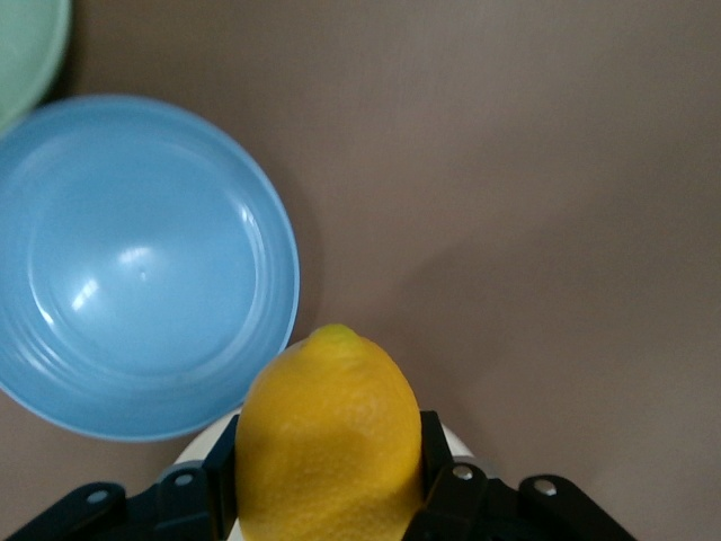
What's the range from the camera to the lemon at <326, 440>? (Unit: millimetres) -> 116mm
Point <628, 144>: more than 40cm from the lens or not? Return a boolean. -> false
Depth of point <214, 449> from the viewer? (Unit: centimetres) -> 13.1cm
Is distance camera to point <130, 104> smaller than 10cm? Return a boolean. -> false
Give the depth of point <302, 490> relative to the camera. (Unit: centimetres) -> 11.3cm
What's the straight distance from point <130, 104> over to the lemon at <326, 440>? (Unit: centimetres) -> 21.1cm
